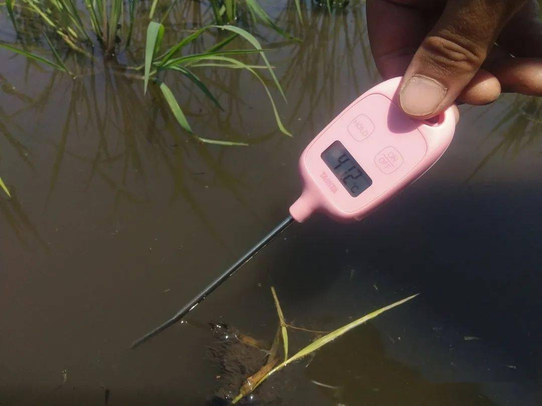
line length the lcd display screen at pixel x=346, y=169 to the metal probe at pixel x=216, y=282 - 2.7 in.
the spot at pixel x=25, y=322 ↔ the pink digital thermometer at pixel x=355, y=168 distance - 5.9 in.
distance the spot at pixel x=278, y=203 to the spot at pixel x=428, y=270 - 3.1 in.
the pink digital thermometer at pixel x=355, y=168 z distance from camera - 9.7 in.
the spot at pixel x=428, y=270 or the lcd display screen in front - The lcd display screen.
the metal probe depth from viewpoint - 10.3 in.
